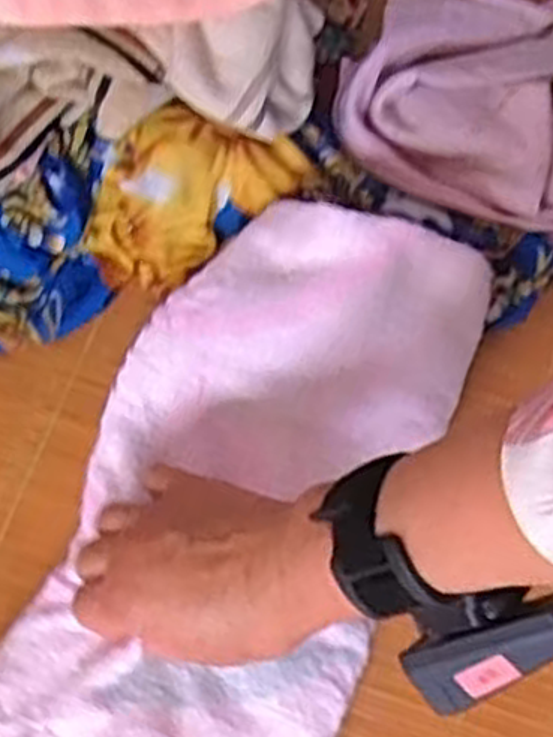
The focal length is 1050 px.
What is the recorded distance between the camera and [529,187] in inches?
23.36

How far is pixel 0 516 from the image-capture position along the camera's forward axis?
55.7 centimetres

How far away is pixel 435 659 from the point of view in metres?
0.406

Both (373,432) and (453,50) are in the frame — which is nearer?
(373,432)

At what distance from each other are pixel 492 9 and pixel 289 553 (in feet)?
1.295

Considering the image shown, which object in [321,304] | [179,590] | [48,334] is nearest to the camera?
[179,590]

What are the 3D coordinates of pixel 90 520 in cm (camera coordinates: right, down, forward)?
(-9.2, 7.5, 51.5)

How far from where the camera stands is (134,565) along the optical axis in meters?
0.445

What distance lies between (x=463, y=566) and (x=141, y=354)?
23.1 centimetres

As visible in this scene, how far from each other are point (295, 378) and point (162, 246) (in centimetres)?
11.6

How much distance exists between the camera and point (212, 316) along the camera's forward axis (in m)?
0.538

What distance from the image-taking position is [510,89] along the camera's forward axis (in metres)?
0.618

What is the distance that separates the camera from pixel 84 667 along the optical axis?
505 millimetres

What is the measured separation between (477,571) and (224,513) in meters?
0.128

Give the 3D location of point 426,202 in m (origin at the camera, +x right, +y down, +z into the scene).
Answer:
(0.084, -0.094, 0.600)

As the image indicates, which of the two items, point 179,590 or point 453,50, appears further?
point 453,50

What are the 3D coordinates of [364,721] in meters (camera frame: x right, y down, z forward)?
(0.042, 0.171, 0.517)

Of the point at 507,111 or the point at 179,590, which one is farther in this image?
the point at 507,111

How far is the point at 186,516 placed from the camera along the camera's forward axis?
0.463m

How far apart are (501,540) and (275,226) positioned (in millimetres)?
244

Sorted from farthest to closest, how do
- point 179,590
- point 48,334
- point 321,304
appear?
point 48,334 > point 321,304 > point 179,590

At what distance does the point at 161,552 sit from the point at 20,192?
0.245 m

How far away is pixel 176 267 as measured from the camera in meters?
0.597
